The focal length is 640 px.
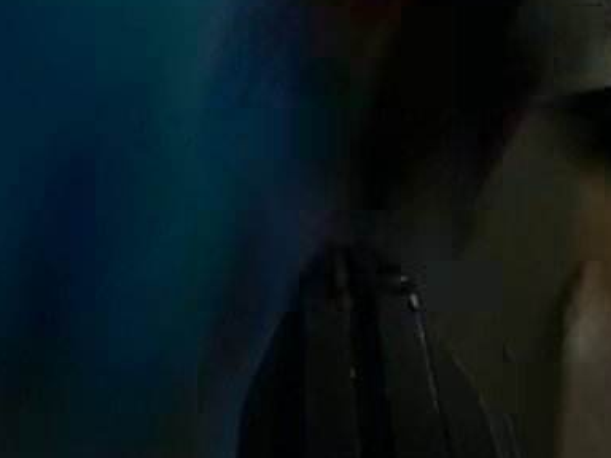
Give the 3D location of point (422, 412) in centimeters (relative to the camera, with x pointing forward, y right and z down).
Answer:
(7.5, 1.3, 2.1)

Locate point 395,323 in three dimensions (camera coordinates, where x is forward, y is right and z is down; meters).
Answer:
(0.086, 0.012, 0.013)

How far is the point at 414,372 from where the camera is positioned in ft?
0.261

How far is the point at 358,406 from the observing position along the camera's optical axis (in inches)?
2.98

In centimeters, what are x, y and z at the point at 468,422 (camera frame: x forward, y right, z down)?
(7.6, 1.9, 2.2)

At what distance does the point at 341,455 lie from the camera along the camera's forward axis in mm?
71

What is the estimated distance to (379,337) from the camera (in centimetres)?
8.4

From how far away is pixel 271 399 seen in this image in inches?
3.19

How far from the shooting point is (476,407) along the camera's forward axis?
7.8 centimetres

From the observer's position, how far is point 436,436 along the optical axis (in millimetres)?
73

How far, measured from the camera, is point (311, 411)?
0.246ft

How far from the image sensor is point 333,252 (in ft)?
0.351
